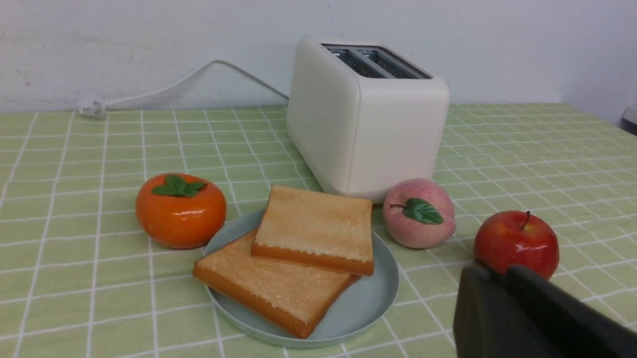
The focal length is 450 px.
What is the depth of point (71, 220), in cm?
45.0
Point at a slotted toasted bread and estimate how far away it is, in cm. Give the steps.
Position in the image: (315, 229)
Edge pixels: (261, 219), (371, 239)
Apparent size = sqrt((371 - 261)^2 + (239 - 219)^2) = 112 px
Actual size ≈ 10.8 cm
Distance = focal length * actual size / apparent size = 450 * 10.8 / 112 = 43.4 cm
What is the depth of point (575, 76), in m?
1.057
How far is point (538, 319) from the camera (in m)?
0.092
